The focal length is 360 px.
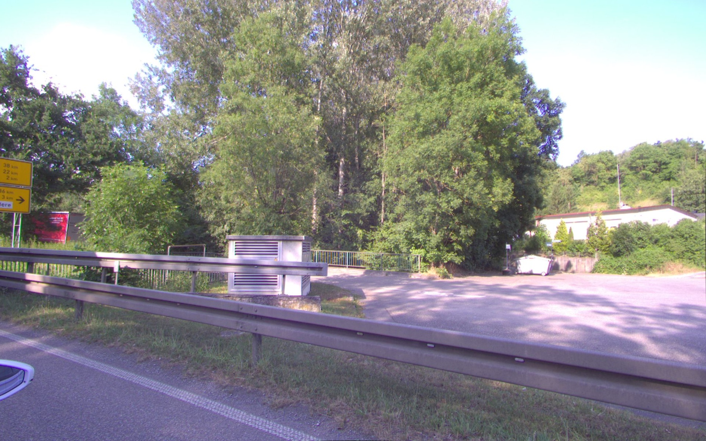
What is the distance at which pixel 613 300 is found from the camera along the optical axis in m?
13.2

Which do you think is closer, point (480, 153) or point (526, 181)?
point (480, 153)

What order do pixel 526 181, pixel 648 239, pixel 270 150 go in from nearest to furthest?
pixel 270 150
pixel 526 181
pixel 648 239

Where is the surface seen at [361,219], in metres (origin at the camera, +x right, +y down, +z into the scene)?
(0.71, -0.62, 30.89)

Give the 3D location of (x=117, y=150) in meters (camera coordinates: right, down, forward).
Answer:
(-14.89, -4.69, 22.78)

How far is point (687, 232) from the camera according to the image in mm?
35399

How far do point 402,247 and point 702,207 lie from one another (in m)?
93.0

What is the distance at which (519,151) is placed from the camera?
1985 cm

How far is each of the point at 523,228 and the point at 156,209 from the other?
24.5 meters

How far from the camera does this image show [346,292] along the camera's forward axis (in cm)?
1288

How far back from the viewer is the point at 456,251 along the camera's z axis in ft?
71.5

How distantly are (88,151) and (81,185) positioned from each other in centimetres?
262

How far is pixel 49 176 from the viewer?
20214 millimetres

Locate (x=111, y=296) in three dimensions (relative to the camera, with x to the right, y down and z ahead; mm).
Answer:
(-3565, 981, 5328)

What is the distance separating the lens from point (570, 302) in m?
12.6

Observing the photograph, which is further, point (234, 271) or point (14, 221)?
point (14, 221)

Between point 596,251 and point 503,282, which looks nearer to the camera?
point 503,282

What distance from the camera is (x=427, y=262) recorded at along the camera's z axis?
21.4m

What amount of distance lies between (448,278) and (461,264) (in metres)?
3.10

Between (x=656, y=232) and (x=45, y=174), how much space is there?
5288 cm

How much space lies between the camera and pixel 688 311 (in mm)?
11284

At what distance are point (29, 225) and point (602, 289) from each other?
28811 mm

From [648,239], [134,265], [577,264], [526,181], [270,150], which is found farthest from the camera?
[577,264]
